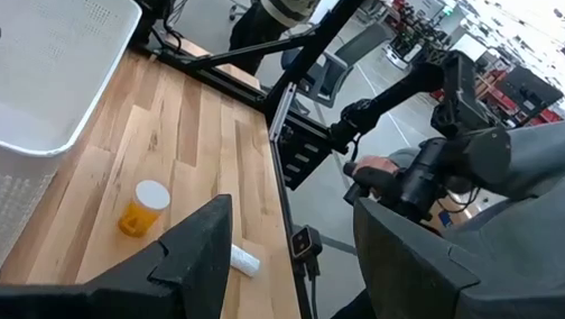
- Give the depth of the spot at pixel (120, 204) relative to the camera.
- 48.3 cm.
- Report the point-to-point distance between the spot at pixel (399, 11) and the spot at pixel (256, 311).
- 524.0 cm.
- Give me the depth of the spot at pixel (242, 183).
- 68.4 cm.
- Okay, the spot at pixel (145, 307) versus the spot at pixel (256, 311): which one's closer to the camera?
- The spot at pixel (145, 307).
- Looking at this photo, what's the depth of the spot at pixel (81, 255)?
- 40.4 cm.
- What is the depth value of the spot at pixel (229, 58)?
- 84.1 cm.
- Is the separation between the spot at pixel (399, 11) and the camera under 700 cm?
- Yep.
